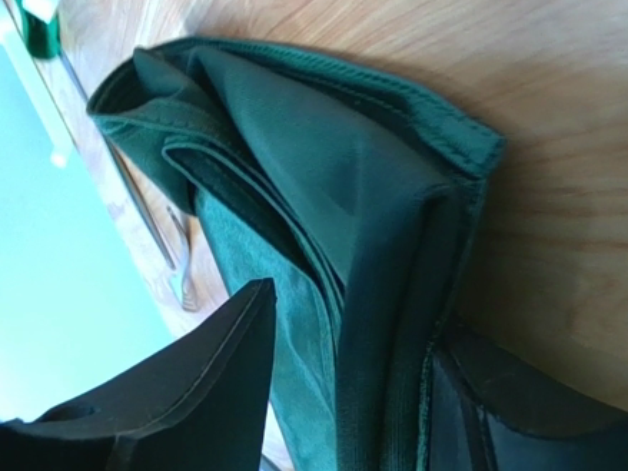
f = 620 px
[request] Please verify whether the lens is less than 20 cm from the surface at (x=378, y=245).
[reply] Yes
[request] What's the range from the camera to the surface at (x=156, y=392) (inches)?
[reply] 3.3 in
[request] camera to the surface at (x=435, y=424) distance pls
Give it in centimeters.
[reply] 10.0 cm
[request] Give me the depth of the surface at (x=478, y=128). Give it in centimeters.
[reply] 10.1 cm
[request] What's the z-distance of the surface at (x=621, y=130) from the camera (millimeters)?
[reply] 79 mm
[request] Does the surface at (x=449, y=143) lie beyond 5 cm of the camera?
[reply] Yes
